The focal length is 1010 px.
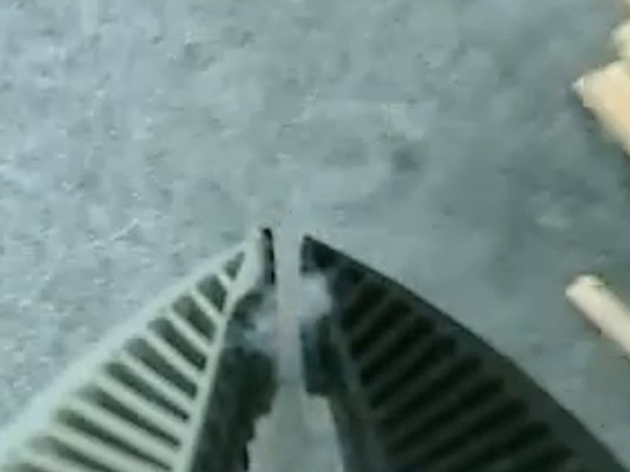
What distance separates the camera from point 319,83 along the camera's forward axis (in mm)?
203

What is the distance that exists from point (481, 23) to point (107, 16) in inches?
2.92

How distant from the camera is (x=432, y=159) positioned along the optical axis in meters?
0.21

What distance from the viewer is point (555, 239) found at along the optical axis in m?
0.21

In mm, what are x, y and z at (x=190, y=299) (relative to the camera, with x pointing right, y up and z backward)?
(-15, -7, -121)

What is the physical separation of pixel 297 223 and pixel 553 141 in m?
0.06

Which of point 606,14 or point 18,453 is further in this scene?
point 606,14

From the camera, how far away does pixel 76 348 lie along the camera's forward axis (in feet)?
0.71

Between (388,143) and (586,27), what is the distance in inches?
1.81

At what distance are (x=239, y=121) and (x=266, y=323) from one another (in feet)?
0.29

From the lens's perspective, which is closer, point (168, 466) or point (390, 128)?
point (168, 466)

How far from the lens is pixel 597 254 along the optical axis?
8.28 inches

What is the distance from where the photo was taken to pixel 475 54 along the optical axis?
0.20 meters

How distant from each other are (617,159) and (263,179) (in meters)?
0.07

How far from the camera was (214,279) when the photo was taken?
12.6 cm

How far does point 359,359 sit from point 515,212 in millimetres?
106

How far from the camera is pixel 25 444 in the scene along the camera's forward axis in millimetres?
99

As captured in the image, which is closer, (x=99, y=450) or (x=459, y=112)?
(x=99, y=450)

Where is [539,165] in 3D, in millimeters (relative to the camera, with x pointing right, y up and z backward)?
(46, 14, -206)

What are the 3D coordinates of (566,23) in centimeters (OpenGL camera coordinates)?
(5.0, 4.2, -19.7)

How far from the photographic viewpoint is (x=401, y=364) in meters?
0.11
